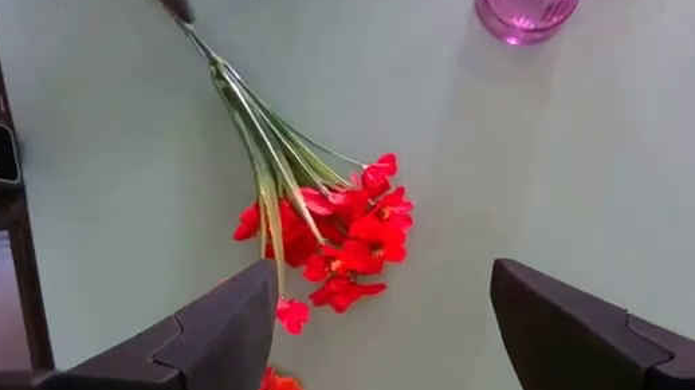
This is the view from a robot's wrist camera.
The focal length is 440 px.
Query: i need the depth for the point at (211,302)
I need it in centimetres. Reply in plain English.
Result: 7.9cm from the camera.
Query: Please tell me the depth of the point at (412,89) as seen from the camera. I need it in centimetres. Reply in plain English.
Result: Somewhere near 30.4cm.
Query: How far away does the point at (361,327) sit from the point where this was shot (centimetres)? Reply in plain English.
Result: Somewhere near 27.7cm.
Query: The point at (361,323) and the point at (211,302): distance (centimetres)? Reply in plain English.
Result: Somewhere around 21.1cm.
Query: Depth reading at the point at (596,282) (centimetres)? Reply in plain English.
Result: Somewhere near 27.0cm.
